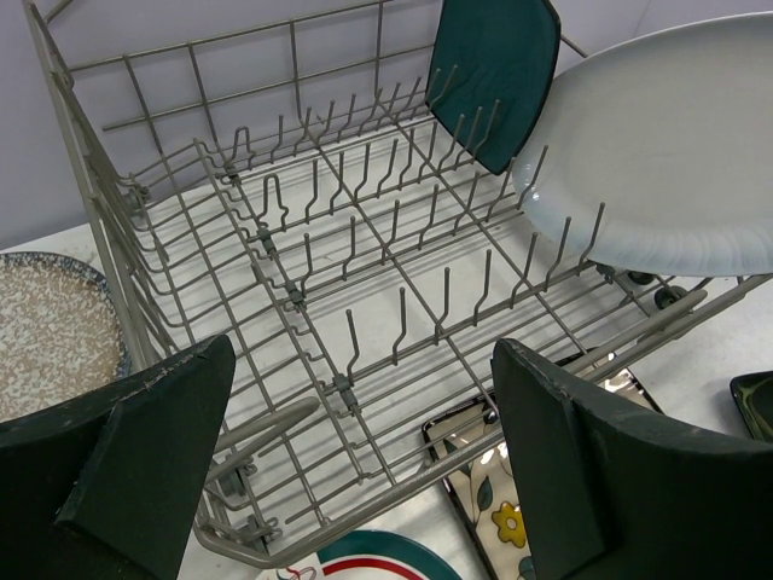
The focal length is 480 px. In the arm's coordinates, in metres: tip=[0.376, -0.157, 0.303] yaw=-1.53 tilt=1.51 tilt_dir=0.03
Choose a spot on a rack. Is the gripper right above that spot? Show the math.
Rack: at (360, 259)
Spot straight below the gripper: (350, 521)
Offset right in the picture ~ 0.002 m
Offset up in the picture ~ 0.265 m
Picture right, in the arm's axes = (cos(yaw), sin(yaw)) = (cos(-1.53), sin(-1.53)) = (0.041, -0.999)
Picture up, in the arm's axes = (-sin(yaw), cos(yaw)) = (0.999, 0.041)
Move = offset right * picture right + offset up * picture up = 0.002 * (0.041, -0.999) + 0.265 * (0.999, 0.041) = (0.265, 0.009) m
New position = tip + move = (0.376, -0.157) + (0.265, 0.009) = (0.641, -0.148) m
Distance to move = sqrt(0.265**2 + 0.009**2) = 0.265 m
Lined up (within 0.02 m)? 0.265 >= 0.02, so no
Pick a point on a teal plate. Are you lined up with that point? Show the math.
Teal plate: at (495, 54)
Spot straight below the gripper: (350, 521)
Offset right in the picture ~ 0.133 m
Offset up in the picture ~ 0.408 m
Picture right, in the arm's axes = (cos(yaw), sin(yaw)) = (cos(-1.53), sin(-1.53)) = (0.041, -0.999)
Picture up, in the arm's axes = (-sin(yaw), cos(yaw)) = (0.999, 0.041)
Move = offset right * picture right + offset up * picture up = 0.133 * (0.041, -0.999) + 0.408 * (0.999, 0.041) = (0.413, -0.116) m
New position = tip + move = (0.376, -0.157) + (0.413, -0.116) = (0.789, -0.273) m
Distance to move = sqrt(0.413**2 + (-0.116)**2) = 0.429 m
Lined up (within 0.02 m)? 0.429 >= 0.02, so no
